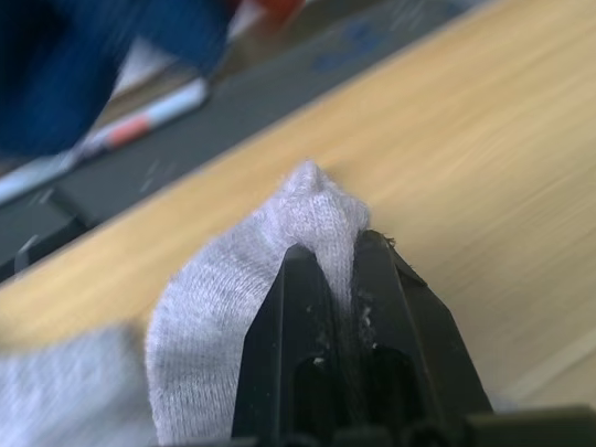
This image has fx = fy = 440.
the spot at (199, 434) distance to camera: 0.091 m.
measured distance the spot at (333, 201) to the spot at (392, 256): 0.021 m.
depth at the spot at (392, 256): 0.085 m.
